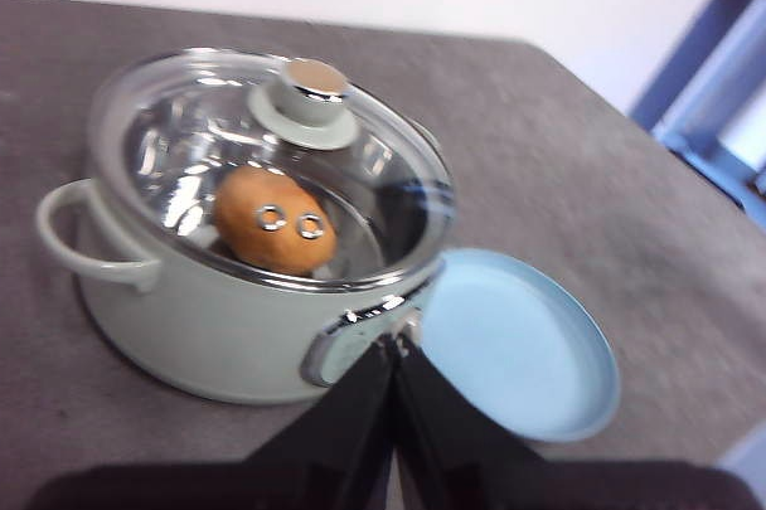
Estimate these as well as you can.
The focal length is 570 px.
Q: Tell me the along-axis distance from the gripper's tips to the potato near [272, 219].
A: Roughly 24.7 cm.
Q: Is the gripper more to the left than the potato near [272, 219] is? True or false?
A: False.
